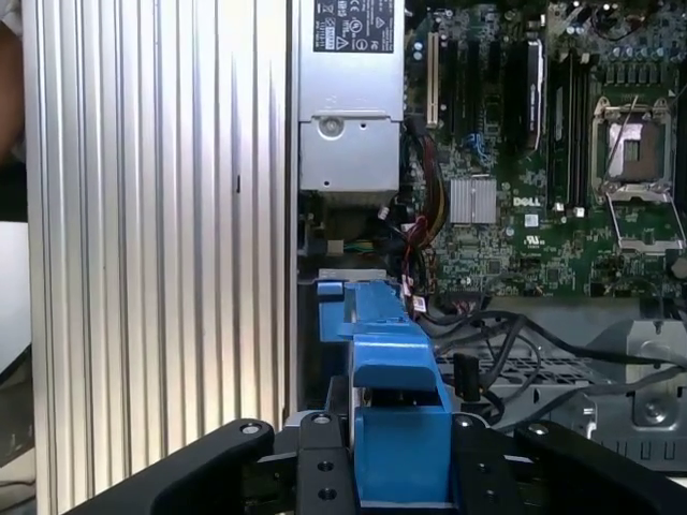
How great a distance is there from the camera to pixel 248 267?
1.404 ft

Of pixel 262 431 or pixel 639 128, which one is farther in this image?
pixel 639 128

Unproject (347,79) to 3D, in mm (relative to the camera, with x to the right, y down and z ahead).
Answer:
(3, -114, 263)

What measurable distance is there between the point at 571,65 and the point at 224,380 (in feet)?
1.452

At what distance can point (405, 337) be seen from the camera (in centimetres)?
11.1

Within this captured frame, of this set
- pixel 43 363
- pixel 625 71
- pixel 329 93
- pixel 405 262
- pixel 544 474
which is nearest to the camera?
pixel 544 474

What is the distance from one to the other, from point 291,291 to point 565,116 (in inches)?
11.84

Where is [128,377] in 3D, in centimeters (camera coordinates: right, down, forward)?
(-21.8, 11.6, 42.8)

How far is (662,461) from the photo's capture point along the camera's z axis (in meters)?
0.338

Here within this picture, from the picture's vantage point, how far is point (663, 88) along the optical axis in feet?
1.326

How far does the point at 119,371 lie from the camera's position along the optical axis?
426 millimetres

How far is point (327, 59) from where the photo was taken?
26.3cm

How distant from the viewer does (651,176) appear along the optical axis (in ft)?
1.334

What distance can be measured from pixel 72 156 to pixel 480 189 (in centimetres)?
40.4

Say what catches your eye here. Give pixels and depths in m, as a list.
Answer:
- motherboard (506, 236): 0.409 m

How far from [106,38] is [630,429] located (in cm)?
59.6

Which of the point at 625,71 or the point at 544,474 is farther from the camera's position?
the point at 625,71

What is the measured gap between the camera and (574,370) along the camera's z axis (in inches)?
14.71
